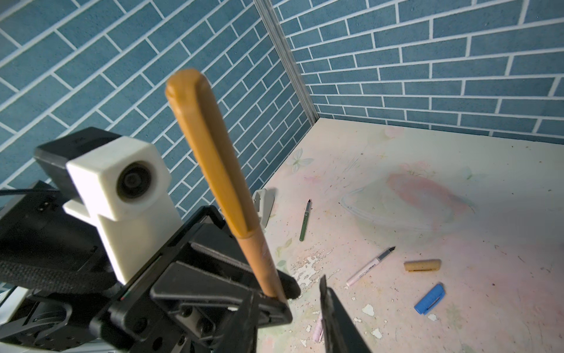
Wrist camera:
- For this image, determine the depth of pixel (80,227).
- Around 15.0 centimeters.
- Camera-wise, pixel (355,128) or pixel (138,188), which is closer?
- Pixel (138,188) is in front.
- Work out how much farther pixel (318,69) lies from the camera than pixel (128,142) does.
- Something like 56.9 centimeters.
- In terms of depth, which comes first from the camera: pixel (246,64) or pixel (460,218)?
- Should be pixel (460,218).
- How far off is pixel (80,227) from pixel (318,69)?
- It's about 70.6 centimeters.
